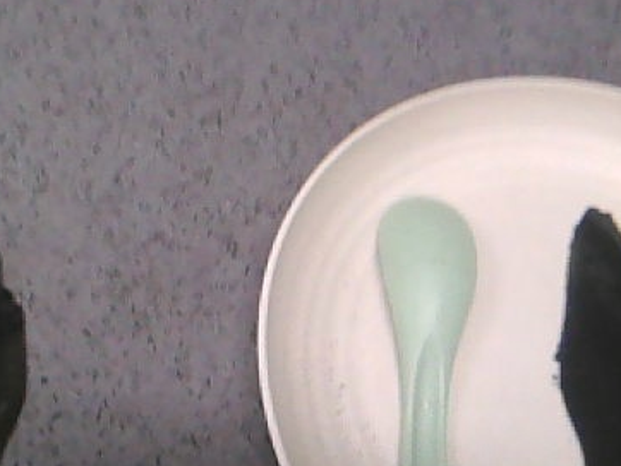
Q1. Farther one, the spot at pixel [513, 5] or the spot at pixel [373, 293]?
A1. The spot at pixel [513, 5].

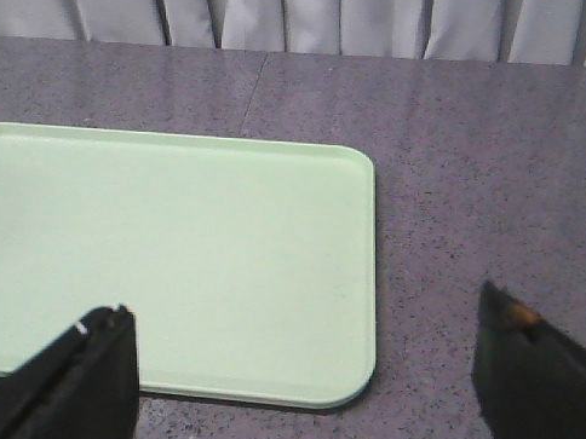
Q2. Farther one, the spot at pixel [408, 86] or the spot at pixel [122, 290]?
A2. The spot at pixel [408, 86].

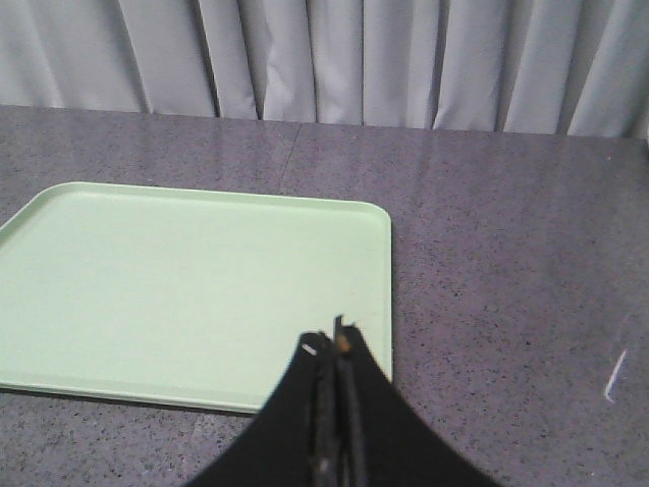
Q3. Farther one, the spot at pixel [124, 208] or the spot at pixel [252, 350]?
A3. The spot at pixel [124, 208].

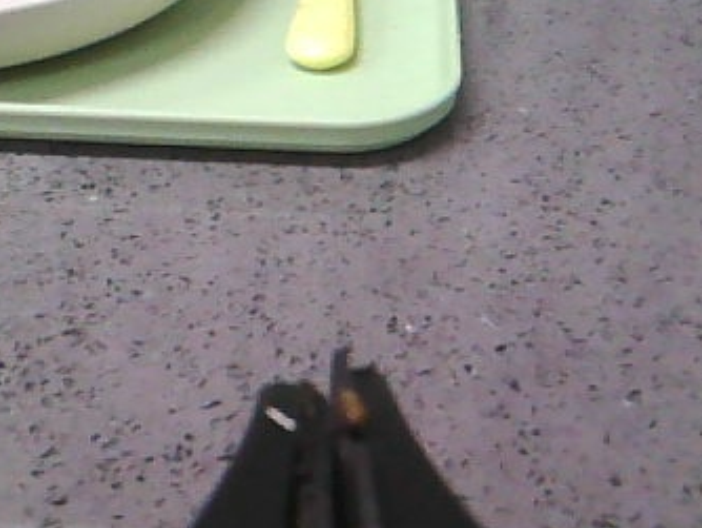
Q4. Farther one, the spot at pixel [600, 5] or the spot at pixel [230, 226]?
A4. The spot at pixel [600, 5].

